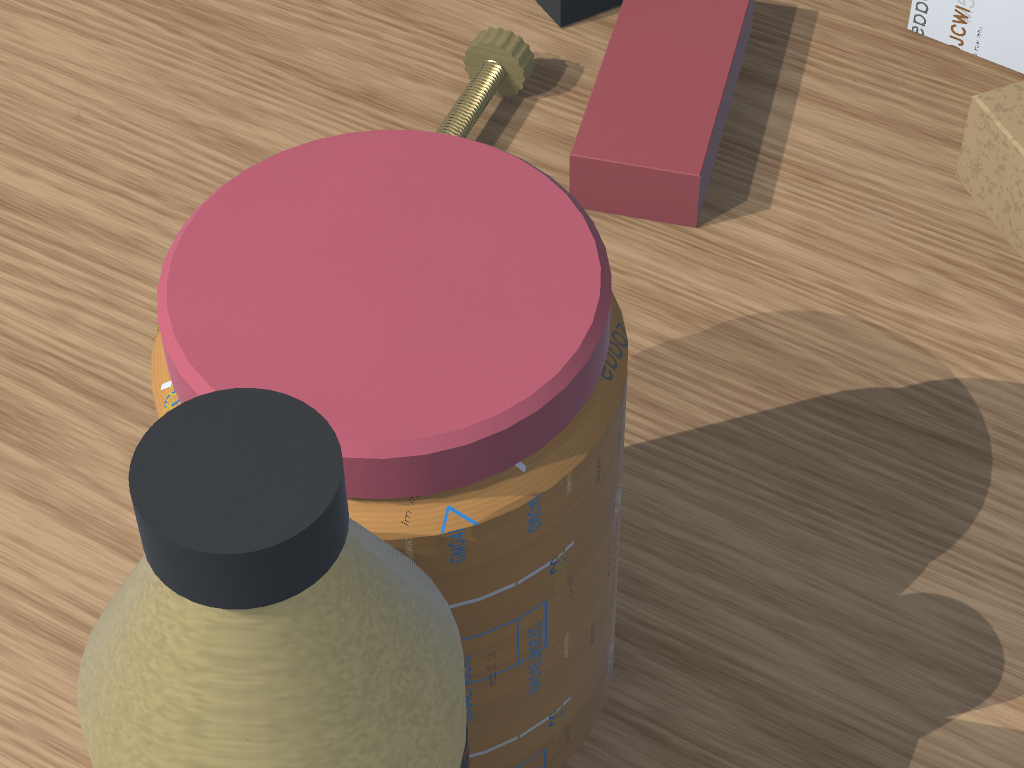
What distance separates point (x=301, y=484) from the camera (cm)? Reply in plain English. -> The camera's distance to point (x=301, y=484) comes out to 29.0 cm.
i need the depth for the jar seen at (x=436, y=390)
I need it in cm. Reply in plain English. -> The range from the camera to the jar seen at (x=436, y=390) is 35.7 cm.
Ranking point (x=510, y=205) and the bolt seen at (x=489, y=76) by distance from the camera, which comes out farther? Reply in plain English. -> Measured from the camera, the farther of point (x=510, y=205) and the bolt seen at (x=489, y=76) is the bolt seen at (x=489, y=76).
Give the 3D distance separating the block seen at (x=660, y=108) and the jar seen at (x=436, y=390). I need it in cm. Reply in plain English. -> In the real scene, the block seen at (x=660, y=108) and the jar seen at (x=436, y=390) are separated by 22.7 cm, point to point.
